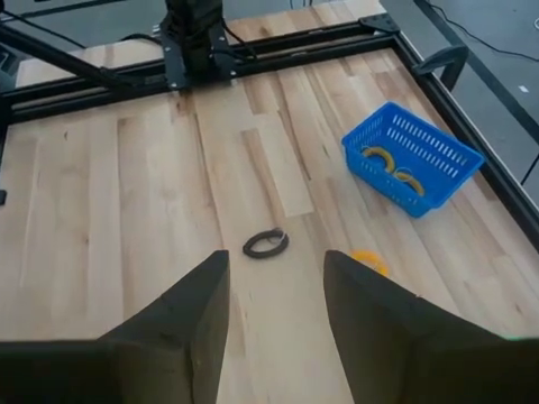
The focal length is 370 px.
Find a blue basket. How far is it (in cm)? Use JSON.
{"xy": [431, 156], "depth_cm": 52.3}
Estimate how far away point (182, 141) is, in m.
0.60
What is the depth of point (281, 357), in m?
0.41
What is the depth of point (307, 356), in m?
0.41
